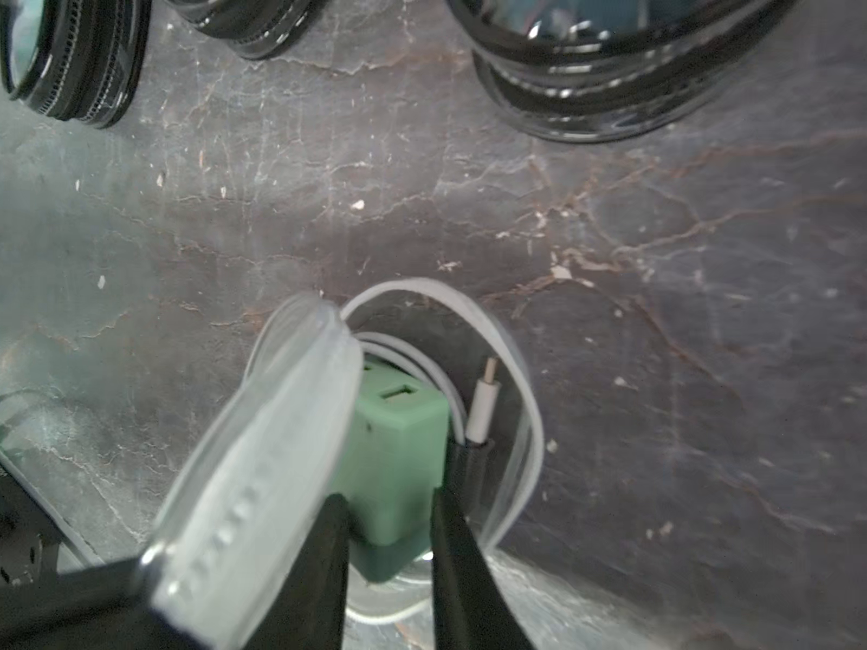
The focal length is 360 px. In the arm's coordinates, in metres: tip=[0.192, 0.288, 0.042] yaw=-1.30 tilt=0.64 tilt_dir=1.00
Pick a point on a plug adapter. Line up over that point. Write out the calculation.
Plug adapter: pixel (394, 445)
Spot straight below the gripper: (387, 522)
Error right in the picture: about 0.004 m
Error up in the picture: about 0.022 m
Picture right, in the arm's axes = (cos(yaw), sin(yaw)) = (cos(-1.30), sin(-1.30)) = (0.267, -0.964)
Picture up, in the arm's axes = (-sin(yaw), cos(yaw)) = (0.964, 0.267)
Move = error right * picture right + error up * picture up = 0.004 * (0.267, -0.964) + 0.022 * (0.964, 0.267) = (0.022, 0.002) m
Goal = tip + move = (0.192, 0.288) + (0.022, 0.002) = (0.214, 0.290) m
Length of the move = sqrt(0.022^2 + 0.002^2) = 0.022 m
Lined up already (within 0.02 m)? 0.022 >= 0.02, so no
